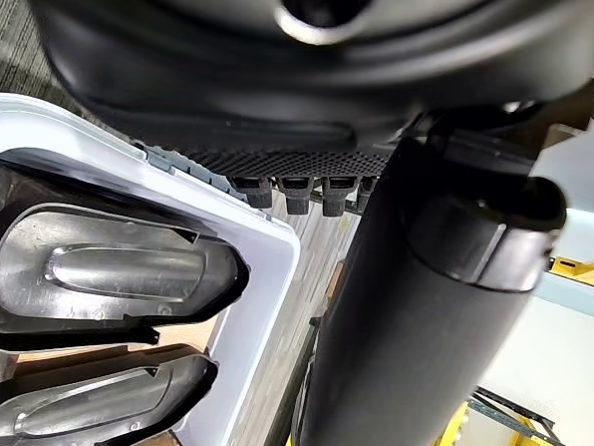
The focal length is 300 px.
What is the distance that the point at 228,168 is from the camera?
103mm

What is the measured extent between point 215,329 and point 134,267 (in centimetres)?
20.3

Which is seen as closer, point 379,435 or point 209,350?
point 379,435

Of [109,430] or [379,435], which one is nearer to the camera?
[379,435]

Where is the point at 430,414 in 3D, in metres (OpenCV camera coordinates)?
(0.031, 0.044, 0.066)

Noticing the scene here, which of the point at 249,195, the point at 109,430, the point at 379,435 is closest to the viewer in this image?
the point at 379,435

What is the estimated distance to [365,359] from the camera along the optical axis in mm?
64

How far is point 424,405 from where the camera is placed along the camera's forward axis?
0.07 meters

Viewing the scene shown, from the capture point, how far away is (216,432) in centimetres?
50.7

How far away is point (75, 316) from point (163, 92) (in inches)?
13.97

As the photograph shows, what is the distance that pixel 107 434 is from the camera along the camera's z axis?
1.201ft

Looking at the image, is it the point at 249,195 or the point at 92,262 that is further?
the point at 92,262

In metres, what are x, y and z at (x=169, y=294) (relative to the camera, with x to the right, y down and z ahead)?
(-0.164, 0.095, 0.406)

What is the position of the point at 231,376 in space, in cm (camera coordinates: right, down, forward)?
(-10.8, 25.8, 50.8)

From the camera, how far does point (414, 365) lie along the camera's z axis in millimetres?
61

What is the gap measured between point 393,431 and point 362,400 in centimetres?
1.2

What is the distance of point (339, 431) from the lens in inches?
2.91

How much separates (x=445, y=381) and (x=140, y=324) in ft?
1.31

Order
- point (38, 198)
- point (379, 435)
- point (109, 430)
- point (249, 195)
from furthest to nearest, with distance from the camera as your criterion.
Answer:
point (109, 430)
point (38, 198)
point (249, 195)
point (379, 435)

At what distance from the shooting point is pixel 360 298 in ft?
0.20

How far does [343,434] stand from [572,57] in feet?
0.29

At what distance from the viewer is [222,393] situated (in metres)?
0.51

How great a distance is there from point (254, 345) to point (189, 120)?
0.50 metres
